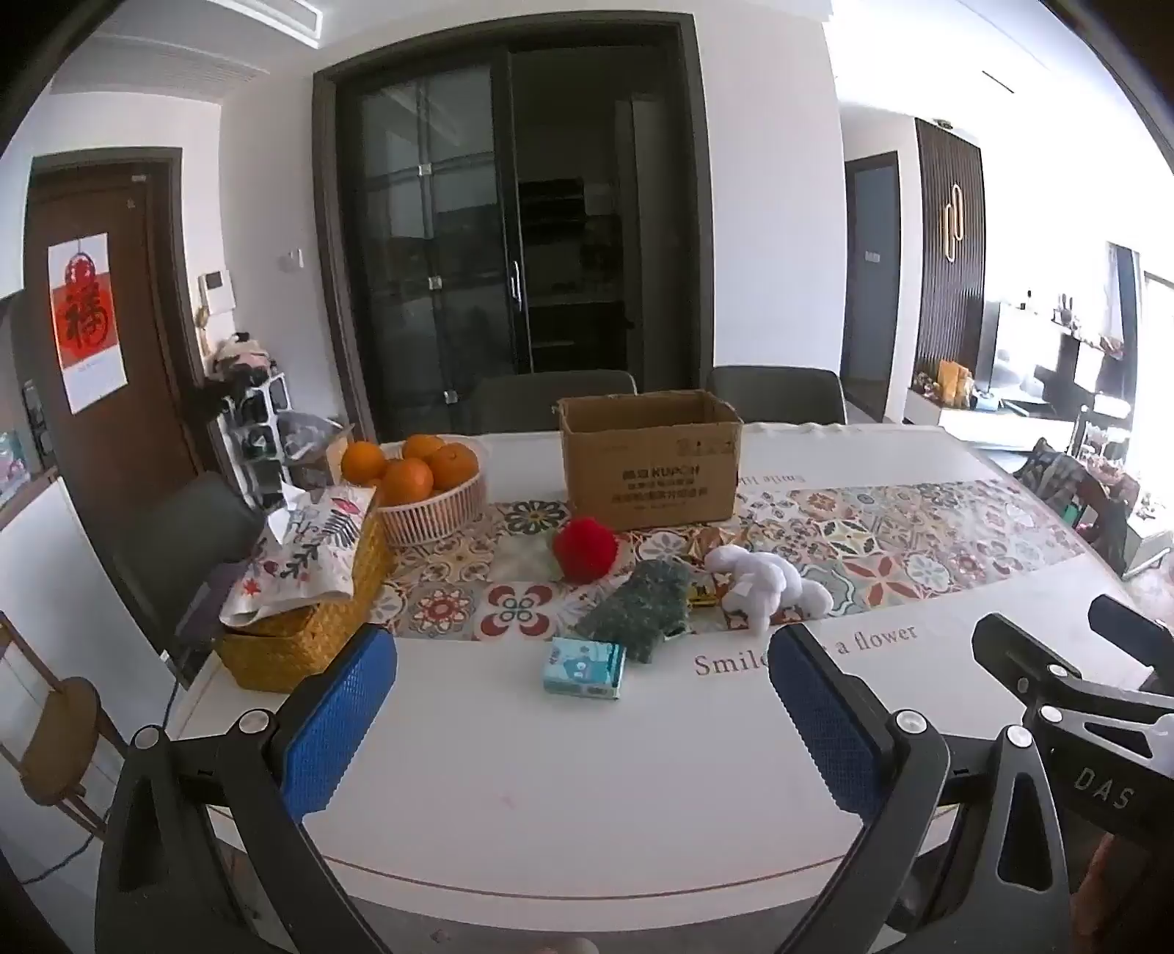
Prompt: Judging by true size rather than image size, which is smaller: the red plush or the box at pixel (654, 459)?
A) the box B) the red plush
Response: B)

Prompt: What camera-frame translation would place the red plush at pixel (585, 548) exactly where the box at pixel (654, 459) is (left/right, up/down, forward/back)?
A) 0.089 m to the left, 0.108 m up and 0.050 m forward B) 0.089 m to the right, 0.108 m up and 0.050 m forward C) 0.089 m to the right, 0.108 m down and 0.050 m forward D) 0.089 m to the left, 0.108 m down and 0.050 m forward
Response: B)

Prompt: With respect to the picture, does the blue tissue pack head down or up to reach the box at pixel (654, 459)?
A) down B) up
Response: B)

